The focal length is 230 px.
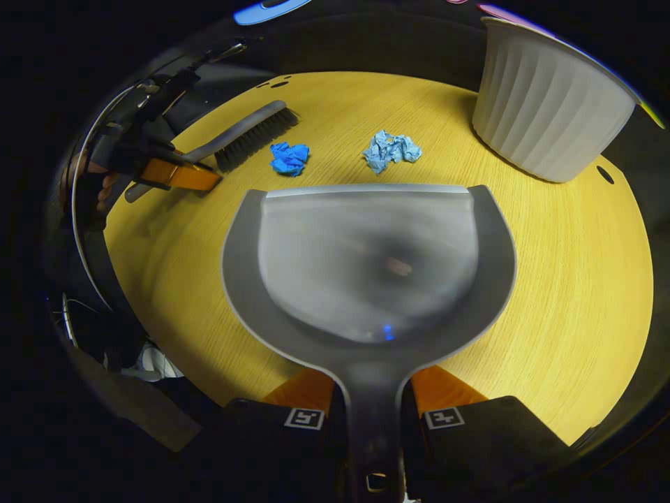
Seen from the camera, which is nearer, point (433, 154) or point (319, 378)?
point (319, 378)

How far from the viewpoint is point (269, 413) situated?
0.07 meters

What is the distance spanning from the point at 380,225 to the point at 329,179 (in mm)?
117

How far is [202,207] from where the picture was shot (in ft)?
0.91

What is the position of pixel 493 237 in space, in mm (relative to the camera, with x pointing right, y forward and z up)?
(117, 135, 13)

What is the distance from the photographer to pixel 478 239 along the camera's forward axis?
0.495 feet

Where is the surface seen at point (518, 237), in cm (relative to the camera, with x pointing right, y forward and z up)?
(19.5, 18.0, 2.0)

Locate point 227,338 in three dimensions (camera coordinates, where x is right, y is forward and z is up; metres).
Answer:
(-0.116, 0.197, -0.099)

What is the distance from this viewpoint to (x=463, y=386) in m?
0.08

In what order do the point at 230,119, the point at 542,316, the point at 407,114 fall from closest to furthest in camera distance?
1. the point at 542,316
2. the point at 407,114
3. the point at 230,119

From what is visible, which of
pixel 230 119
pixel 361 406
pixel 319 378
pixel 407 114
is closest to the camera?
pixel 361 406

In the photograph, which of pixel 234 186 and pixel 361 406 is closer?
pixel 361 406

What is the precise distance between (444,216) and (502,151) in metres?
0.19

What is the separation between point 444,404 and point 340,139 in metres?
0.34

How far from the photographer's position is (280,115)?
28.7cm

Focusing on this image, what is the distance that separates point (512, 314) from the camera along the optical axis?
15.2 centimetres

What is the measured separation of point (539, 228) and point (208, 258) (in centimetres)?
39.8

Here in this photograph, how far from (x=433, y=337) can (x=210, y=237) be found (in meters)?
0.27

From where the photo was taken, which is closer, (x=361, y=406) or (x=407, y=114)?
(x=361, y=406)

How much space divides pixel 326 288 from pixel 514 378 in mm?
203

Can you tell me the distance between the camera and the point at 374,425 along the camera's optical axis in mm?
74

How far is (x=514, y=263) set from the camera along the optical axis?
110 mm

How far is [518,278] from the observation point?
6.45 inches
